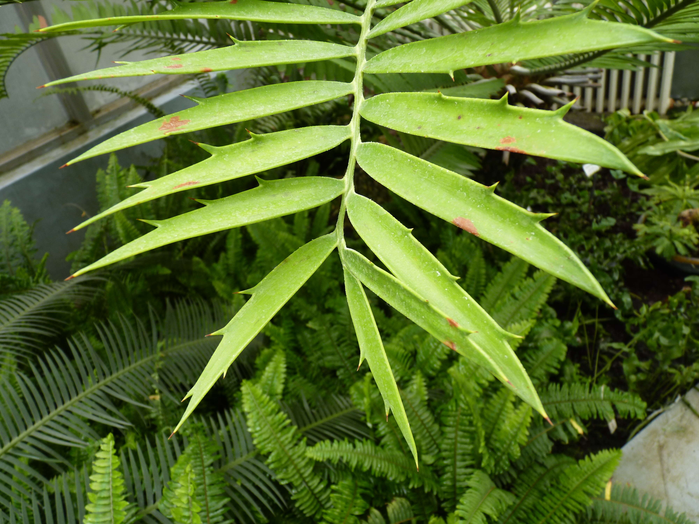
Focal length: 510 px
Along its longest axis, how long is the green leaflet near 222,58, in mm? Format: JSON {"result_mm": 191}
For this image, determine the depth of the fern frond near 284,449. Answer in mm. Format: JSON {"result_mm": 627}
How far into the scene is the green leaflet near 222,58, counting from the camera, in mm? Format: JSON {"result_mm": 307}
